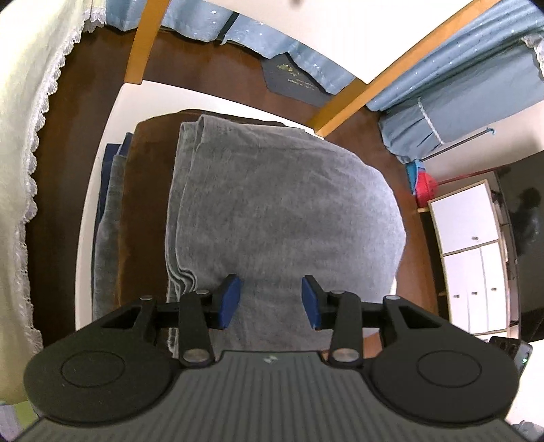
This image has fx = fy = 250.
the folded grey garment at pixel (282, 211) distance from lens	15.5 cm
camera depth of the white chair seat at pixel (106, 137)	25.5 cm
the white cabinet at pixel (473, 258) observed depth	122.8 cm
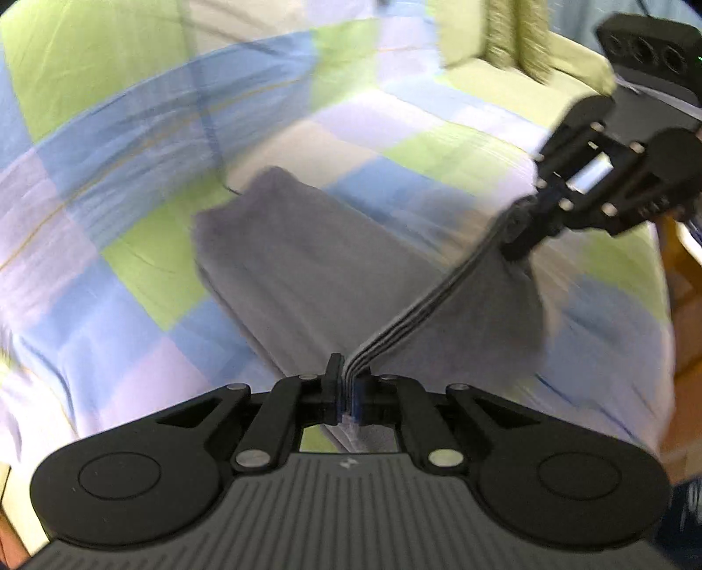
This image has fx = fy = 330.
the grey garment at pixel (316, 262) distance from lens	29.8 cm
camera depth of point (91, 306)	26.5 cm
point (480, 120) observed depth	47.6 cm
